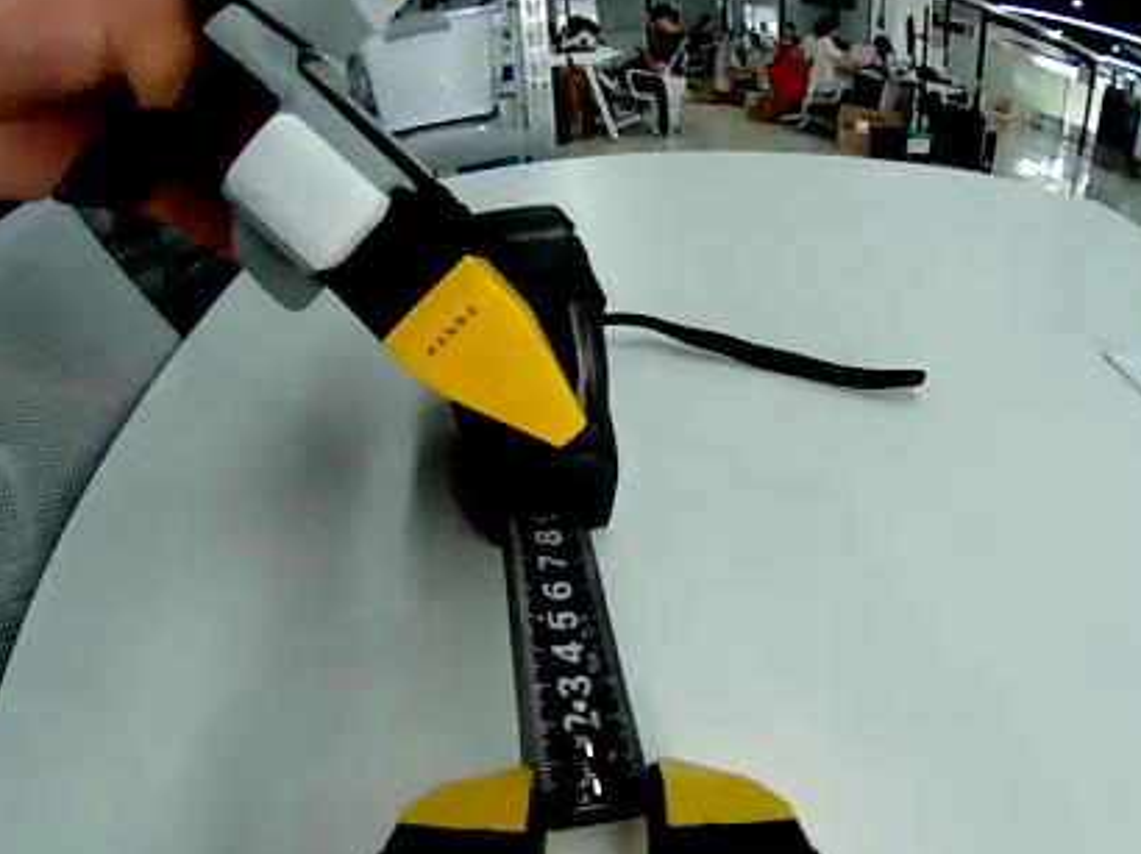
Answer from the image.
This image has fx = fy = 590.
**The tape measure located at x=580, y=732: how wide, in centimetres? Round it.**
For the tape measure located at x=580, y=732, the width is 2 cm.

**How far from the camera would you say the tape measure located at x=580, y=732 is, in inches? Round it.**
In this image, the depth of the tape measure located at x=580, y=732 is roughly 5 in.

